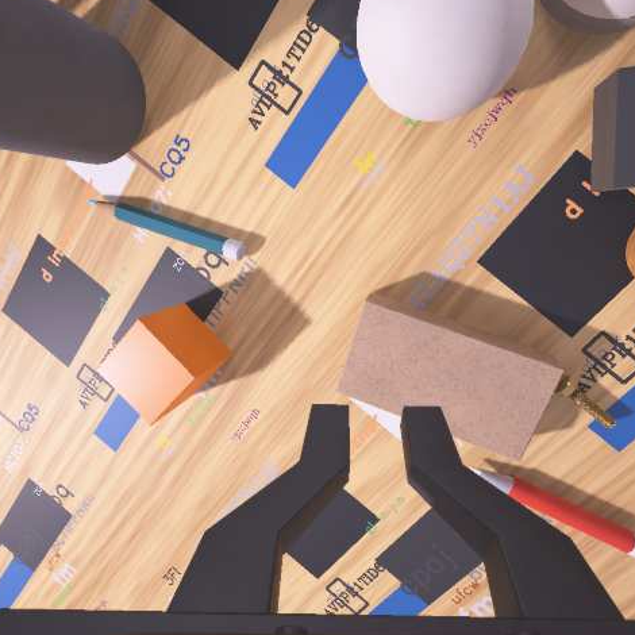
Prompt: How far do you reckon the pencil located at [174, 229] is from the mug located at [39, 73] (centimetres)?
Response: 8.7 centimeters.

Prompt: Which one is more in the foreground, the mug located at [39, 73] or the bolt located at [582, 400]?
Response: The mug.

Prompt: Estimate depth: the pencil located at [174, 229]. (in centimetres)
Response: 23.7 centimeters.

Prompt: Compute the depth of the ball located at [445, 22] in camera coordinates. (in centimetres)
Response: 13.4 centimeters.

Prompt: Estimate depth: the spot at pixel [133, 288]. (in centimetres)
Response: 26.5 centimeters.

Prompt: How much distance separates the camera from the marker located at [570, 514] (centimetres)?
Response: 21.5 centimeters.

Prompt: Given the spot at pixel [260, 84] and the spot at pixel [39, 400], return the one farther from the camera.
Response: The spot at pixel [39, 400].

